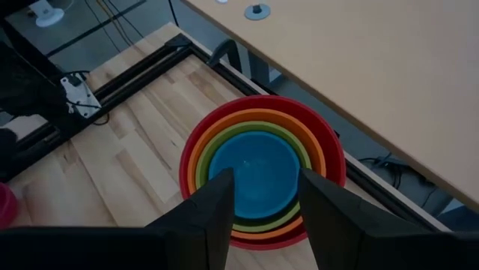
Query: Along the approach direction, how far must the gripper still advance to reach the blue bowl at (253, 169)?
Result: Approximately 30.3 centimetres
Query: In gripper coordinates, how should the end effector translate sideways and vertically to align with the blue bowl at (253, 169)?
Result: Right: 1.0 centimetres, down: 16.0 centimetres
